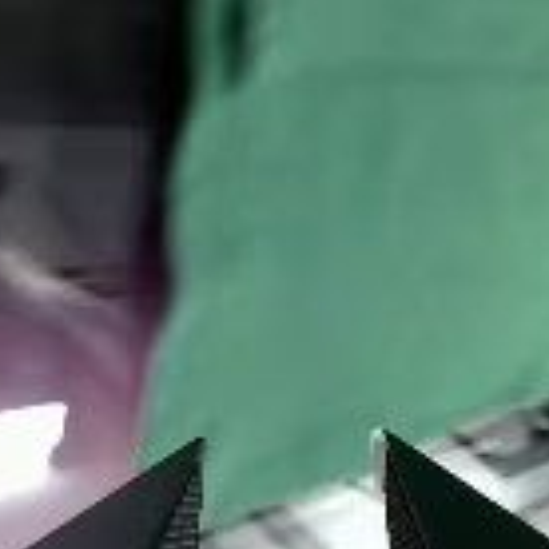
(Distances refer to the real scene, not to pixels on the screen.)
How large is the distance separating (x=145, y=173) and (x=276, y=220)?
2.50 inches

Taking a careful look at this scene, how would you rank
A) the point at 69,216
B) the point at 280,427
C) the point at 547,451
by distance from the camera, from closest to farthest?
the point at 69,216 → the point at 280,427 → the point at 547,451

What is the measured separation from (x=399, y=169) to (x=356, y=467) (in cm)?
17.3

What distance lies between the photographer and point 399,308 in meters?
0.438

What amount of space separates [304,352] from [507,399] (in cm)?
20.3

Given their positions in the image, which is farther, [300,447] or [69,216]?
[300,447]

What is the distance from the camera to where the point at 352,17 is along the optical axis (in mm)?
326

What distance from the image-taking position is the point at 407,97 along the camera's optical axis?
363 mm

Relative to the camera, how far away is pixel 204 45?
294 mm

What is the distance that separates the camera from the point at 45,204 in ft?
0.951

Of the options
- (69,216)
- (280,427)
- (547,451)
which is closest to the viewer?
(69,216)

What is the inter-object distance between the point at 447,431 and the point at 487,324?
7.2 cm

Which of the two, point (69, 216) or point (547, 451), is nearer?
point (69, 216)

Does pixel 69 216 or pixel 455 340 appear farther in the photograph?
pixel 455 340

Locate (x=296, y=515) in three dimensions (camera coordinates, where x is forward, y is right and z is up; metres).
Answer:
(0.480, 0.011, -0.122)

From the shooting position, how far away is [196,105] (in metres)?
0.304

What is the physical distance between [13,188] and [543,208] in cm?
28.3

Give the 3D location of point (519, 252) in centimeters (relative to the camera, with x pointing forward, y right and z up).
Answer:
(48.1, 12.3, 1.1)

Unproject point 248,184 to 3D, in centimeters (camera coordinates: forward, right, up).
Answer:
(33.4, -0.9, 3.1)

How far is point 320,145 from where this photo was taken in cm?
34.7

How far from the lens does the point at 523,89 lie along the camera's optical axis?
0.407 meters

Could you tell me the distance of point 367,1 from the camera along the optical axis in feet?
1.073

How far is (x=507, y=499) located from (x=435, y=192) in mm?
319
